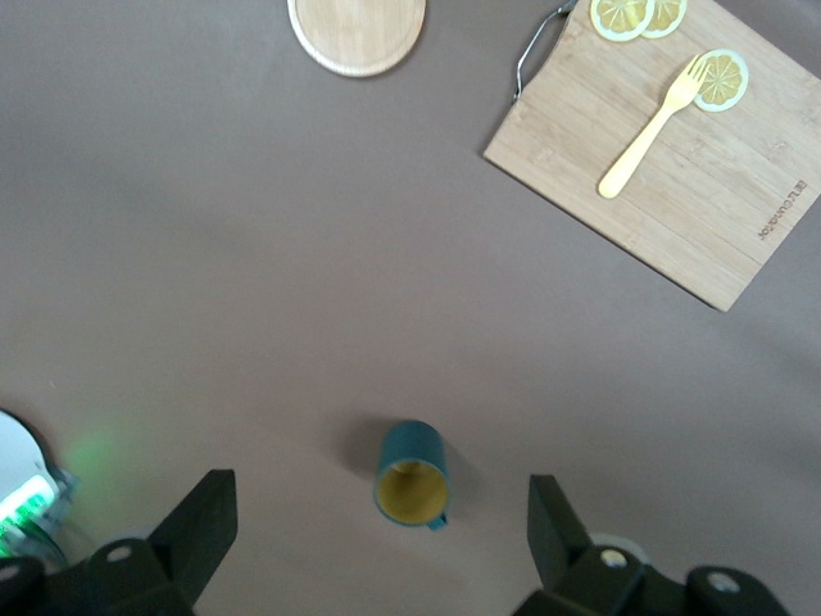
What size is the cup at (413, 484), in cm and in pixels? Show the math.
Physical span ≈ 11.5 cm
Edges: (406, 525), (424, 423)
Apparent span = √((424 - 406)² + (525 - 423)²) = 104 px
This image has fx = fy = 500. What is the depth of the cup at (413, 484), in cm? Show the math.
Depth = focal length · physical span / apparent span = 500 · 11.5 / 104 = 55.3 cm
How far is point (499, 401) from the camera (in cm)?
60.2
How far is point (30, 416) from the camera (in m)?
0.607
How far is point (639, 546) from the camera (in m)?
0.652
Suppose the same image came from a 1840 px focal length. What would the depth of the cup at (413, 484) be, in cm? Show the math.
Depth = focal length · physical span / apparent span = 1840 · 11.5 / 104 = 203.5 cm
